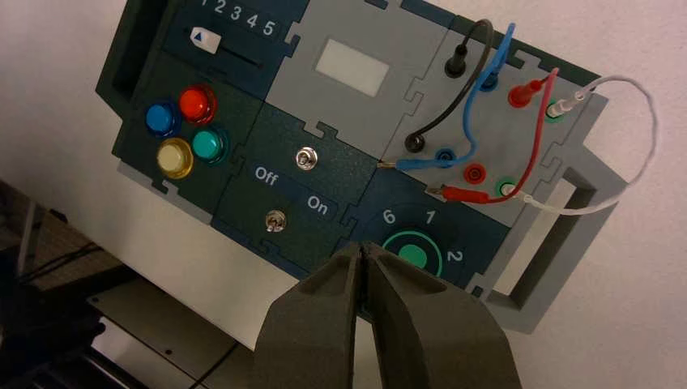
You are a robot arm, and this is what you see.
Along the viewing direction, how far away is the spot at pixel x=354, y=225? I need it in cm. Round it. Its depth is about 25cm.
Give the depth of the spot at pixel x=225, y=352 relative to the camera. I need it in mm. Depth: 547mm.
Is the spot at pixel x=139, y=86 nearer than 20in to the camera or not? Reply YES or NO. YES
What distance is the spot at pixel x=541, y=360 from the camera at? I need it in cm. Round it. 31cm, roughly.
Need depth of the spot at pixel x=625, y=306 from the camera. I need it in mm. It's roughly 289mm from the lens.
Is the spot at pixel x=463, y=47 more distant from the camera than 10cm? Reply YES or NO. YES
